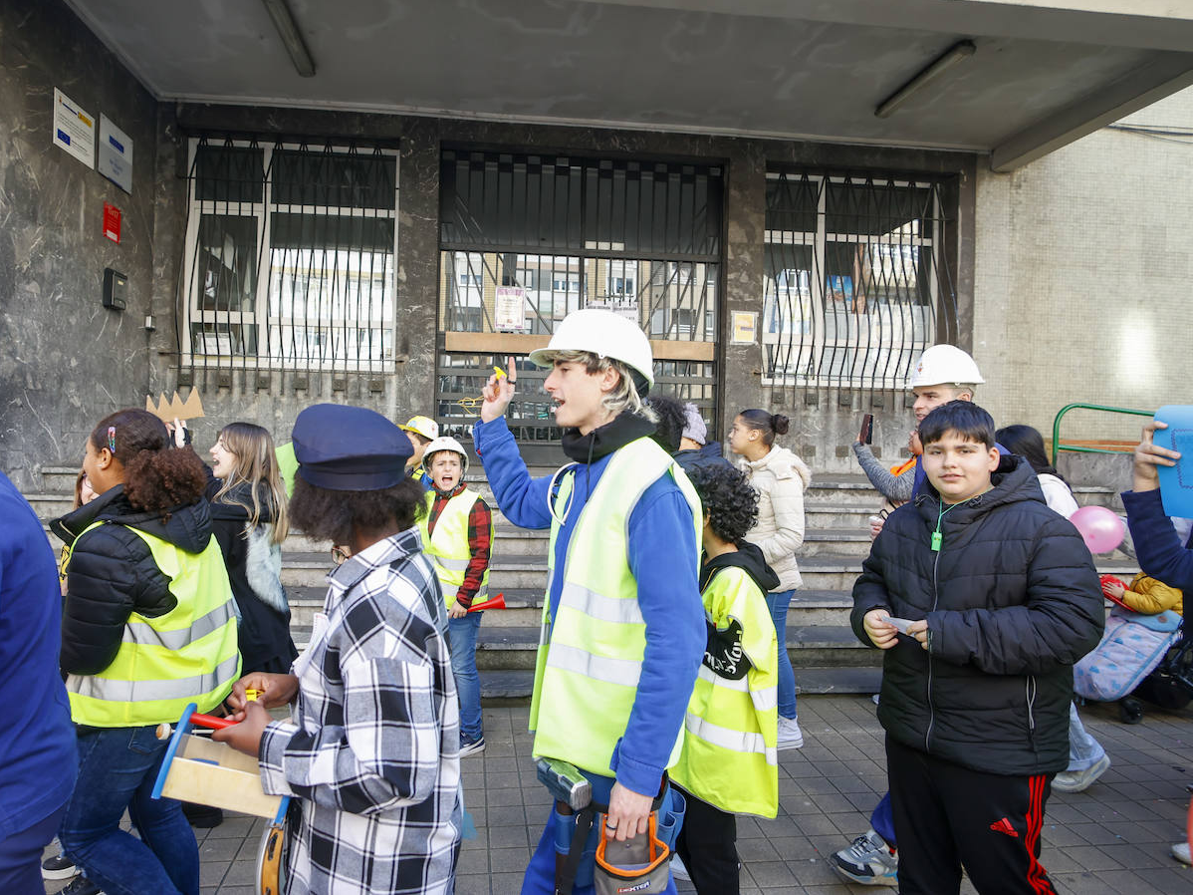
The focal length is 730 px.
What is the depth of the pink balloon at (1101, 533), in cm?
422.3
